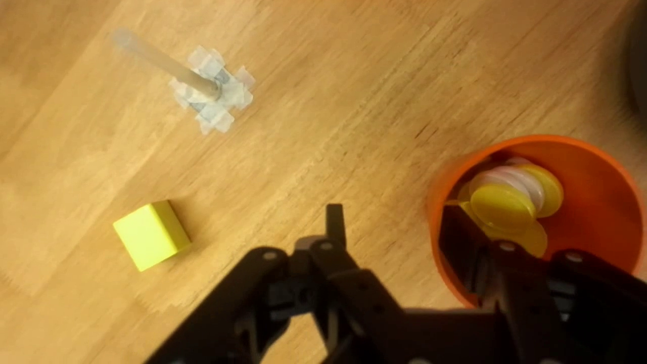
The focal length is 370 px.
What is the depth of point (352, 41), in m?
0.219
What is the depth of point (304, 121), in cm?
22.9
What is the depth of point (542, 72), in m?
0.209
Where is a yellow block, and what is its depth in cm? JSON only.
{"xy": [151, 235], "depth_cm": 22.3}
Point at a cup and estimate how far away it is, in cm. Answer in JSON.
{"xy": [604, 187], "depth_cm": 14.5}
